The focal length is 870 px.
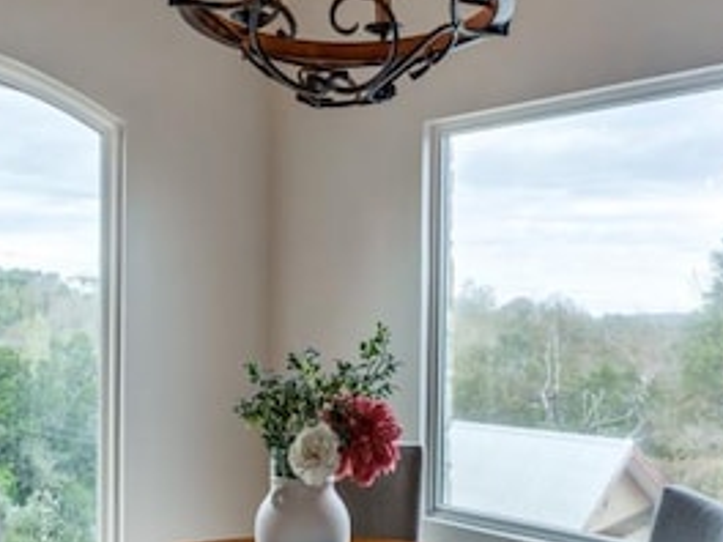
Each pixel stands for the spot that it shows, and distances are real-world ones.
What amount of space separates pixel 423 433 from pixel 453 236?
733mm

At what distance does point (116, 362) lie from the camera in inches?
124

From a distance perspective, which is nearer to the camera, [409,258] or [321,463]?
[321,463]

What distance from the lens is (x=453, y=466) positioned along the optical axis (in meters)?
3.15

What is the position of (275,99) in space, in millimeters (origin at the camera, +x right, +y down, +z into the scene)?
(-373, -715, 3734)

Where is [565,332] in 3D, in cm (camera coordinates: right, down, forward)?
(67, 21, 293)

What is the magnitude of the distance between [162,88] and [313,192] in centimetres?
71

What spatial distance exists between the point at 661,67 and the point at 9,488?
8.17ft

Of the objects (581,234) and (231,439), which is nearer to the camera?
(581,234)

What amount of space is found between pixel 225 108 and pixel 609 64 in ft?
5.09

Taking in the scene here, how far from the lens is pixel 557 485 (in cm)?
286

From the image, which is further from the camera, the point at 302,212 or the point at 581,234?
the point at 302,212

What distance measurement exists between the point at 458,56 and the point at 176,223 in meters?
1.23

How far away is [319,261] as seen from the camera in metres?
3.55

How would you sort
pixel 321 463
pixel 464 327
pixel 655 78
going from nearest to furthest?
pixel 321 463, pixel 655 78, pixel 464 327

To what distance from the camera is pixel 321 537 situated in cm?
161

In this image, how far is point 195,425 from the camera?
3407 millimetres

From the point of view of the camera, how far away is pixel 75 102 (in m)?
3.07

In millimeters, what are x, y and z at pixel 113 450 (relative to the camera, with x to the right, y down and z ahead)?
(-918, 666, 3135)

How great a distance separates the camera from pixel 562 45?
286cm

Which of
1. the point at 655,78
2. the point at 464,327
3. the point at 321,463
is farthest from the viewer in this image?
the point at 464,327

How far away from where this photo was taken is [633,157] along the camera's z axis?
2.80 meters

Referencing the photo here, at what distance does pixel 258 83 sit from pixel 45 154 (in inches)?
40.2
